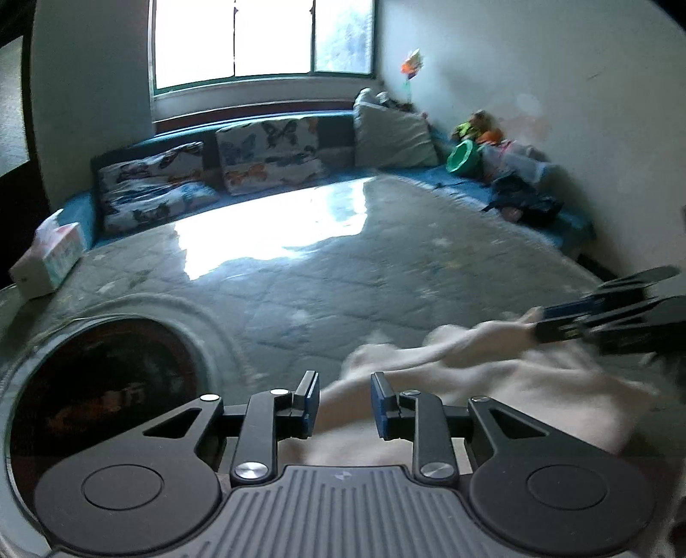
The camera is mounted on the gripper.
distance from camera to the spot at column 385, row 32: 87.0 inches
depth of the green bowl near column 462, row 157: 71.6 inches
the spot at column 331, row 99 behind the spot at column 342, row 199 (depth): 66.4 inches
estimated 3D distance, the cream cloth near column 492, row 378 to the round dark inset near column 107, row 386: 12.0 inches
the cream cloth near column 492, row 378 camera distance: 7.8 inches
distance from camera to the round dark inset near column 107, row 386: 8.2 inches
